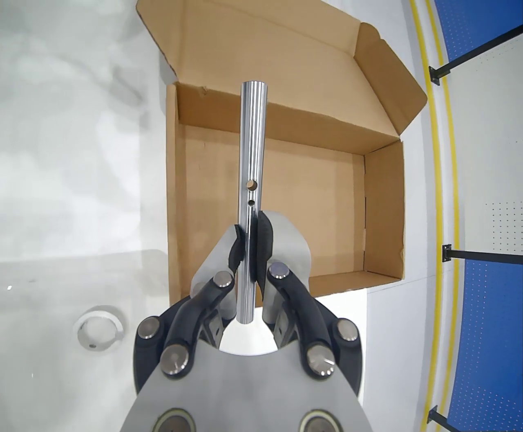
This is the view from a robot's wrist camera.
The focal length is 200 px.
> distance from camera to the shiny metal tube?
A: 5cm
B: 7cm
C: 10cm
C
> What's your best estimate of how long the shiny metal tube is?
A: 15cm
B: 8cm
A
